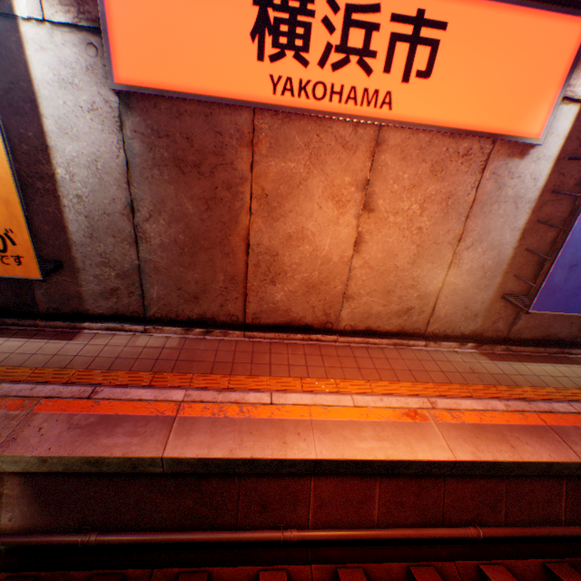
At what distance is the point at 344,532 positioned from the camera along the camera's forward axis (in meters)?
4.00

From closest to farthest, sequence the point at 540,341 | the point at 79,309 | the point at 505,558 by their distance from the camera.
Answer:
the point at 505,558 → the point at 79,309 → the point at 540,341

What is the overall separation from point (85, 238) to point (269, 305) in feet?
11.6

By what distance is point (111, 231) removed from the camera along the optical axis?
515 cm

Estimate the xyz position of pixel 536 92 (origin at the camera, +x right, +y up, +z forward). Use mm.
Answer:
(3791, 3051, 4469)

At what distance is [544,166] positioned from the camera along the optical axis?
511cm

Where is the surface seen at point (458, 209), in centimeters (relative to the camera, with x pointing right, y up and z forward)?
(310, 149, 534)

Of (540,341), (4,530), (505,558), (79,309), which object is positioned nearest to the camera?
(4,530)

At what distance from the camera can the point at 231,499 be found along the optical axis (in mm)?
4023

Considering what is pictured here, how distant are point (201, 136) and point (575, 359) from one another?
923 centimetres

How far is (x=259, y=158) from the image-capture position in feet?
15.7

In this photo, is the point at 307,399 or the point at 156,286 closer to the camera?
the point at 307,399

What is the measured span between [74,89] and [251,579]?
7119 mm

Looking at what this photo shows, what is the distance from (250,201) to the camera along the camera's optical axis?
5086mm

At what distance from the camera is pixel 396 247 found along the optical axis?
560 centimetres

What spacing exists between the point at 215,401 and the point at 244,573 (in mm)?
2135

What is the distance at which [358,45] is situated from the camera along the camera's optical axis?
409 cm

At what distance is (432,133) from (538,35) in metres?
1.74

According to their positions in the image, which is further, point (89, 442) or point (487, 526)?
point (487, 526)

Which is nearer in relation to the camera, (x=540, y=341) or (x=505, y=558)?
(x=505, y=558)

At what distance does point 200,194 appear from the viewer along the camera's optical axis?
499 cm

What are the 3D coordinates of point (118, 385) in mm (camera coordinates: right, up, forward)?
(-2755, -1519, 4652)

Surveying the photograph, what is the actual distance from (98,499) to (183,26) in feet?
21.0
